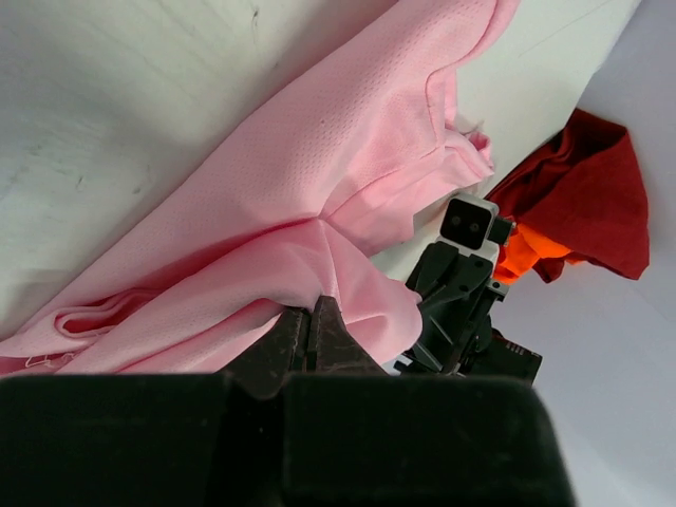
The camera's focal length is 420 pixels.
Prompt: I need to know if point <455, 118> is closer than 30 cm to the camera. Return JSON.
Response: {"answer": true}

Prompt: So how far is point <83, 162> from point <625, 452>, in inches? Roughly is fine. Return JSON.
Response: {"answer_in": 36}

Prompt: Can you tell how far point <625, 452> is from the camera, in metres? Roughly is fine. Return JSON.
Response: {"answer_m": 0.71}

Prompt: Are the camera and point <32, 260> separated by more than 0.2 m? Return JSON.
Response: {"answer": false}

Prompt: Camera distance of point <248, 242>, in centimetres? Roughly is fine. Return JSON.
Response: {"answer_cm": 16}

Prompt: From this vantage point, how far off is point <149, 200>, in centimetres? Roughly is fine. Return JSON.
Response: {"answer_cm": 13}

